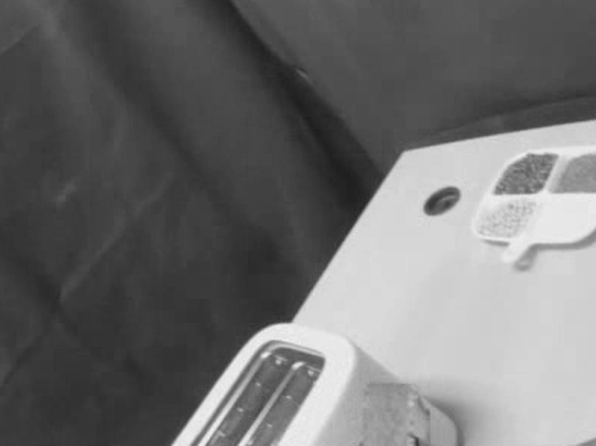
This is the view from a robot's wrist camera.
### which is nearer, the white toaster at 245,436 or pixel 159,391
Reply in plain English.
That's the white toaster at 245,436.

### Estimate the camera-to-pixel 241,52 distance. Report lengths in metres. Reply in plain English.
It's roughly 0.824 meters from the lens.

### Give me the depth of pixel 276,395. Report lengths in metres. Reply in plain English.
About 0.296 meters.

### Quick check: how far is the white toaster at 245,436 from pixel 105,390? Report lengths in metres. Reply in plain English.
Around 0.549 meters, point to point.

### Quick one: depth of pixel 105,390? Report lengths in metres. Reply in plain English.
0.722 meters or so.

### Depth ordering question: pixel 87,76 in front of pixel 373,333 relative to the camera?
No

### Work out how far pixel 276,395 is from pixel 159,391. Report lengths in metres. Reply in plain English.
It's about 0.553 meters.

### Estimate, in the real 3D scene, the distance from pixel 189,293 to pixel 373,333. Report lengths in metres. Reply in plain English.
Just about 0.374 meters.

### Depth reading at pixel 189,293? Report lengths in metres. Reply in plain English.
About 0.795 meters from the camera.

